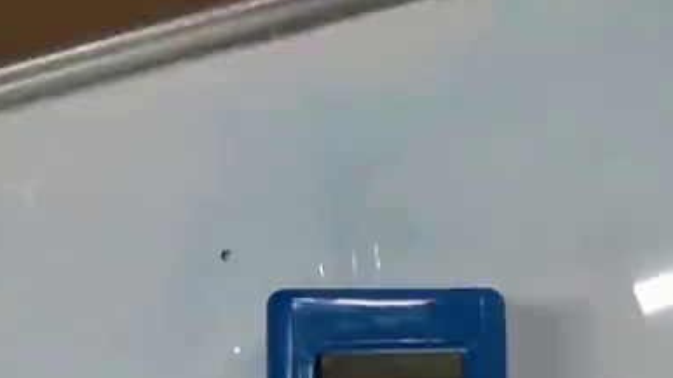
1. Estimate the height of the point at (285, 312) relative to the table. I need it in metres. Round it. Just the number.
0.06
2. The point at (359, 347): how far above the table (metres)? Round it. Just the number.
0.05
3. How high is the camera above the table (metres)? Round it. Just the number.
0.18
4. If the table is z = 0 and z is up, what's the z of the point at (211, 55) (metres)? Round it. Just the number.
0.00
